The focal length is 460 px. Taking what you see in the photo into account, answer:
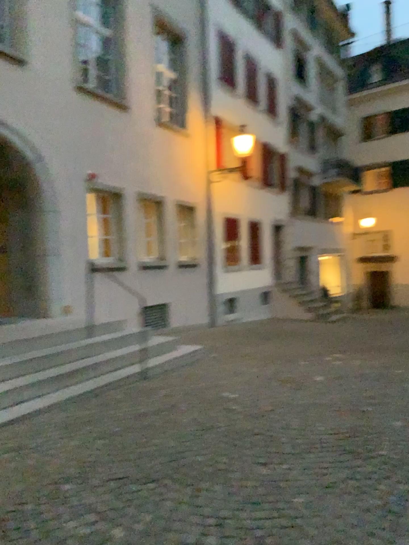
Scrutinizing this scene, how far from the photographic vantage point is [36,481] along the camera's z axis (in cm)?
293

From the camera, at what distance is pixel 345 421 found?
4227 millimetres

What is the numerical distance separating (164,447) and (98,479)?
688 millimetres

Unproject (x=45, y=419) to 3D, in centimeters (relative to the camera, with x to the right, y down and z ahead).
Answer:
(-141, 136, 405)

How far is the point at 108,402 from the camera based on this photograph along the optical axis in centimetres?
459

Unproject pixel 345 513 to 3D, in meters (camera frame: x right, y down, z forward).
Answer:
(0.83, 1.44, 2.67)

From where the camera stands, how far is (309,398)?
16.2 ft

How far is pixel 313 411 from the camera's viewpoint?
452cm

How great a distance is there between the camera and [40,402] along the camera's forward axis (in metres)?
4.39

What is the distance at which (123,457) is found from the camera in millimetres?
3338

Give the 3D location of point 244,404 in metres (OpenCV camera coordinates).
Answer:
(0.43, 1.43, 4.72)

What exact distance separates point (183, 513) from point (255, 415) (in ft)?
6.19

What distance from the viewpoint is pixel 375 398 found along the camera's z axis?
4.91m

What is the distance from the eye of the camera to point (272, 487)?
2.96 metres
